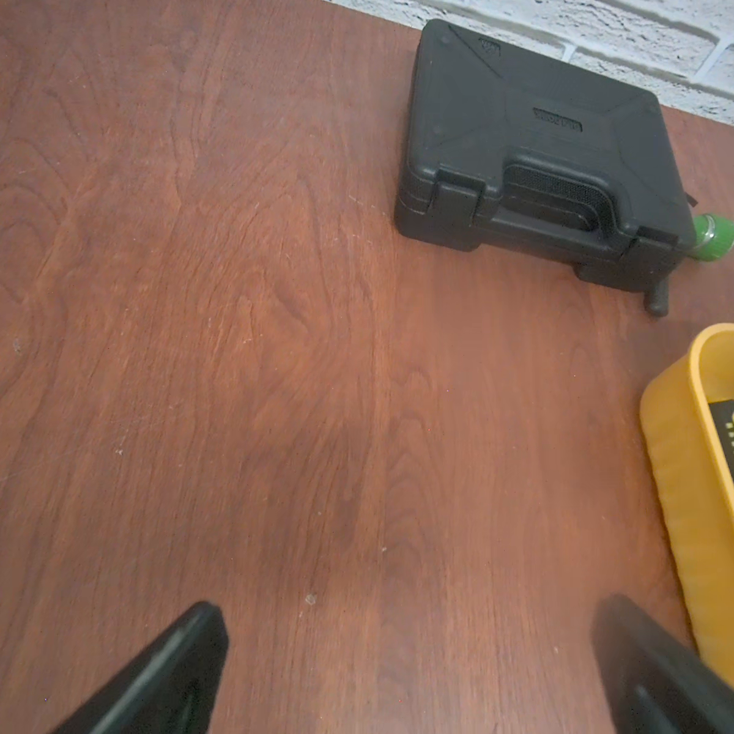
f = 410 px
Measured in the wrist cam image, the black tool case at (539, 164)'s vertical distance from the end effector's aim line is 8.2 cm up.
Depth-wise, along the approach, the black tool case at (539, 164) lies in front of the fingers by 28.1 cm.
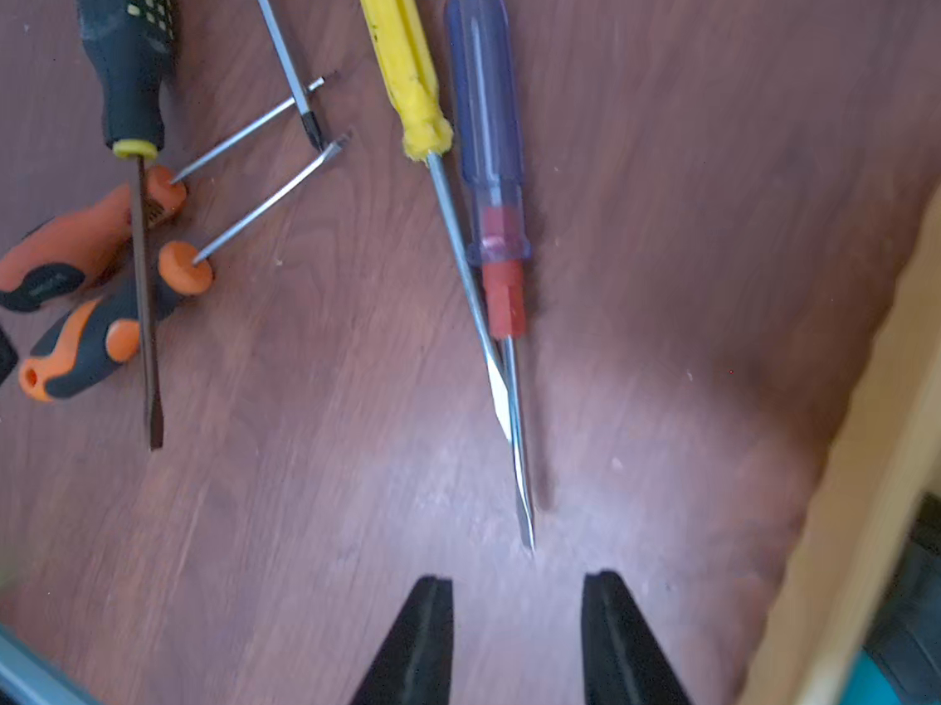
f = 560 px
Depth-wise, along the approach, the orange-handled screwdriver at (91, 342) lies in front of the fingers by 10.9 cm.
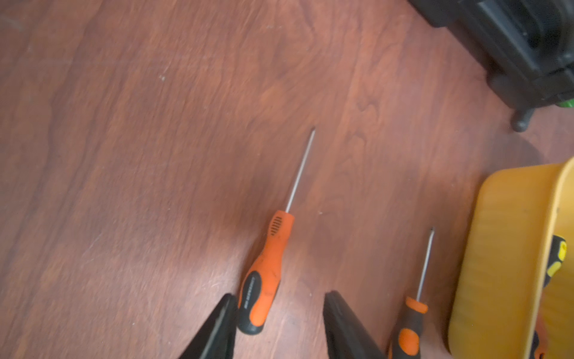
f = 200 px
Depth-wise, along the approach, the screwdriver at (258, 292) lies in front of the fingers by 2.9 cm.
